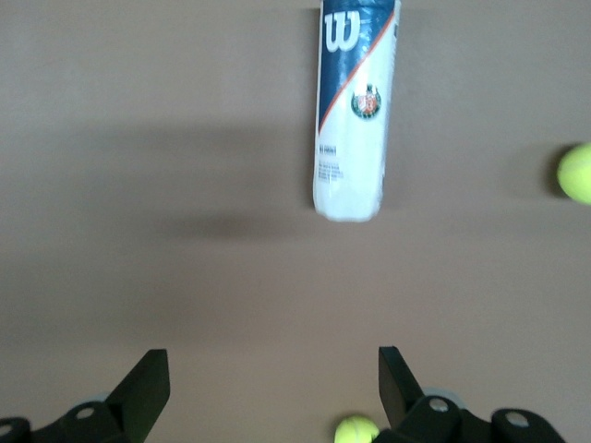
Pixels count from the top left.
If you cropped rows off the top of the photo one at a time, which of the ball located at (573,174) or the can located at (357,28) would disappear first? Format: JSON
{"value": "the can"}
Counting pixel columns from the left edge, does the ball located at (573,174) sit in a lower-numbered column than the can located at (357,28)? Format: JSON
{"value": "no"}
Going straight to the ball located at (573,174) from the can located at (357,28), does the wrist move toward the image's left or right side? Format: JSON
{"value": "right"}
